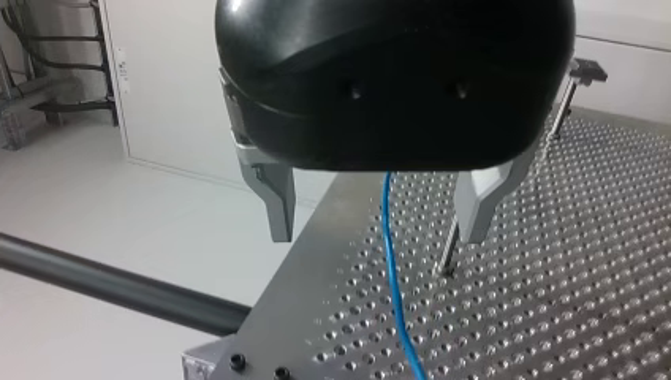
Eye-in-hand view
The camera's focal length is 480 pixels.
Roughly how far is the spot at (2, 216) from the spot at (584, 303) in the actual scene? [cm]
161.8
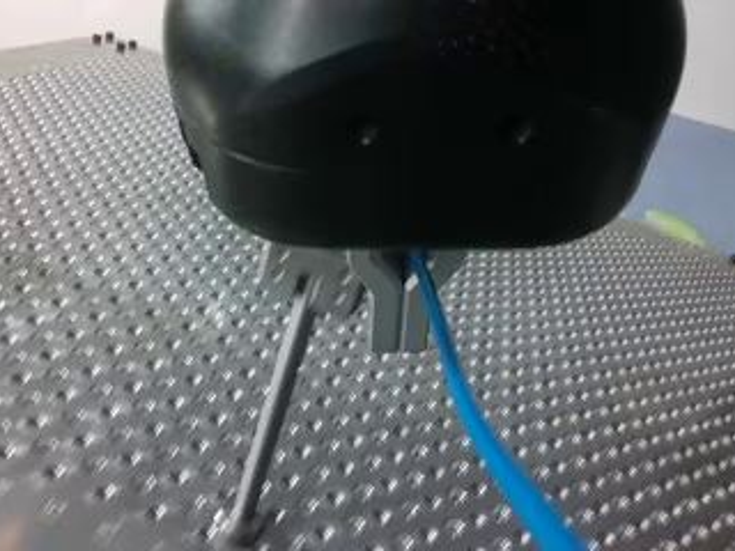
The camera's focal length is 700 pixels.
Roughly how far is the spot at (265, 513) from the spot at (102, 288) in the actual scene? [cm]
16.8
